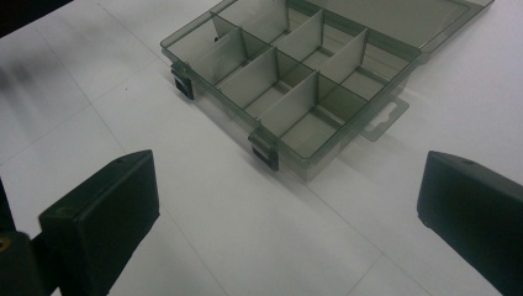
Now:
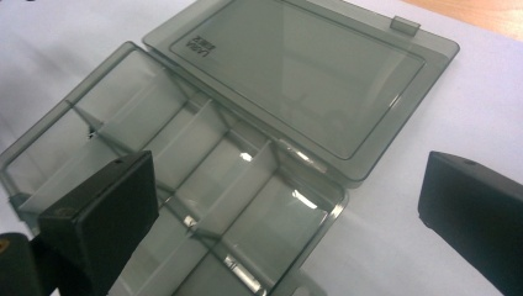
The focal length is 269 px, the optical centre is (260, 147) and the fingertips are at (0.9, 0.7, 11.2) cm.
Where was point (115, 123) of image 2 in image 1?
[250, 23]
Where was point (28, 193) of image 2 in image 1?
[187, 62]
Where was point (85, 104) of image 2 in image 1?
[225, 14]
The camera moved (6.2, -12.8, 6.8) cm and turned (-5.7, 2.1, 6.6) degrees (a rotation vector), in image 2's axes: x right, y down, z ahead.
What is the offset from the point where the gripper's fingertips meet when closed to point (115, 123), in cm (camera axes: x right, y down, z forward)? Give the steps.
Match in image 1: (250, 23)
Lens distortion: small
With the camera's turn undone = (250, 23) rotated by (5.7, -2.1, -6.6) degrees = (223, -9)
Shift in y = -9 - 123 = -132 px
Pixels from centre = -9 - 147 = -156 px
Depth = (focal length * move down - pixels from centre * move ahead) / shift = (269 * (-12.8) - (-156) * 6.8) / (-132) = (-3443.2 - (-1060.8)) / (-132) = -2382.4 / (-132) = 18.0 cm
Right of the camera = (x - centre x) * depth / focal length = (115 - 260) * 18.0 / 269 = -9.7 cm
Down from the camera = (y - centre y) * depth / focal length = (123 - 147) * 18.0 / 269 = -1.6 cm
Offset = (right, down, depth) - fingertips = (-9.7, -1.6, 18.0) - (0.9, 0.7, 11.2) = (-10.6, -2.3, 6.8) cm
Between the fingers? no
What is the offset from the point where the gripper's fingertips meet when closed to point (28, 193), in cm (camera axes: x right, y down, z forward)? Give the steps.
Match in image 1: (187, 62)
Lens distortion: small
With the camera's turn undone = (187, 62) rotated by (5.7, -2.1, -6.6) degrees = (162, 41)
Shift in y = 41 - 193 = -152 px
Pixels from centre = 41 - 147 = -106 px
Depth = (focal length * move down - pixels from centre * move ahead) / shift = (269 * (-12.8) - (-106) * 6.8) / (-152) = (-3443.2 - (-720.8)) / (-152) = -2722.4 / (-152) = 17.9 cm
Right of the camera: about -15.6 cm
Down from the camera: about 3.1 cm
Offset = (right, down, depth) - fingertips = (-15.6, 3.1, 17.9) - (0.9, 0.7, 11.2) = (-16.5, 2.4, 6.7) cm
Between the fingers? no
